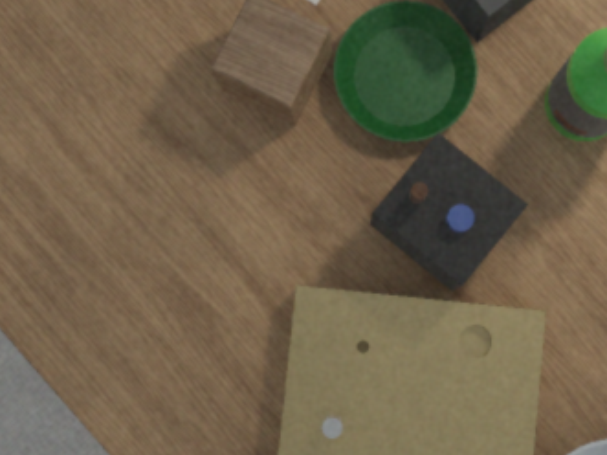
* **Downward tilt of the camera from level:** 83°
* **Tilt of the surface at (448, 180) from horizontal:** 0°
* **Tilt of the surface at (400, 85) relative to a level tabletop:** 0°
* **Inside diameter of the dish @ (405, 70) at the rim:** 10 cm
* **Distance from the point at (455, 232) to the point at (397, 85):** 14 cm
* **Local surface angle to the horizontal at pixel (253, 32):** 0°
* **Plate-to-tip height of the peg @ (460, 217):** 1 cm
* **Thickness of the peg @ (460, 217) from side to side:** 2 cm
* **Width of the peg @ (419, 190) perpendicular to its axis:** 1 cm
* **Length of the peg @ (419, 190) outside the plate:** 2 cm
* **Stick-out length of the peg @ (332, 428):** 3 cm
